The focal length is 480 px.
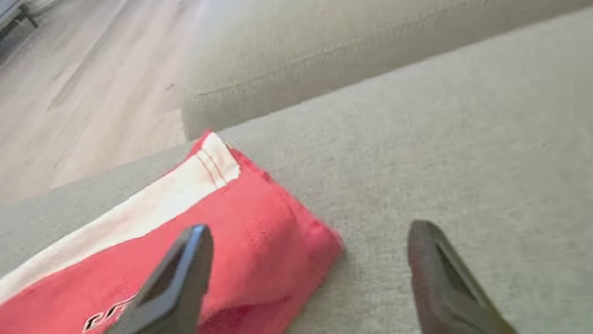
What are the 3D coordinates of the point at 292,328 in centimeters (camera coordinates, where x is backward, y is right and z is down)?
(-18.3, -0.2, 6.3)

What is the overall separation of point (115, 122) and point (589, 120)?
135.4cm

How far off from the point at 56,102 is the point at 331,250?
5.889 feet

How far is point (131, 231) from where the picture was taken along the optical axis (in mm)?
256

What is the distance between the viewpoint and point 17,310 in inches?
8.66

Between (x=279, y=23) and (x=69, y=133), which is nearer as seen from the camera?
(x=279, y=23)

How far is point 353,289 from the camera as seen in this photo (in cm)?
18.5

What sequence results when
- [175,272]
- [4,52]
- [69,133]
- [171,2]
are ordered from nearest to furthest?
[175,272] < [69,133] < [171,2] < [4,52]

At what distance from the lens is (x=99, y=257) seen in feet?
0.779

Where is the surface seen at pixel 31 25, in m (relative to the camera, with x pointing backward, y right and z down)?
(-2.898, -1.563, -0.831)

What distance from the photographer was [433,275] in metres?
0.090

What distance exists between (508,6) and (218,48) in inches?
11.21

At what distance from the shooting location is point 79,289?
0.221 m

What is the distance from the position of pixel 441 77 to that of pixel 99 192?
0.249 meters

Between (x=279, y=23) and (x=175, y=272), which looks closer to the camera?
(x=175, y=272)

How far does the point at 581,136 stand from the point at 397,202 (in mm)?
81

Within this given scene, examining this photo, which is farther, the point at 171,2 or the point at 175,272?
the point at 171,2

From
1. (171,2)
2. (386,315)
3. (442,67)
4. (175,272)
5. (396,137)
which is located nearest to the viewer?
(175,272)

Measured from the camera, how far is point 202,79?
1.691ft

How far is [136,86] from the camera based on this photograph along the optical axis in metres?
1.518

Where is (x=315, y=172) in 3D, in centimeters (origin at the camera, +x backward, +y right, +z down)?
(-25.4, 1.0, 0.3)

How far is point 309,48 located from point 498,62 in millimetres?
224

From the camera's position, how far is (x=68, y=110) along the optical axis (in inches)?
64.13
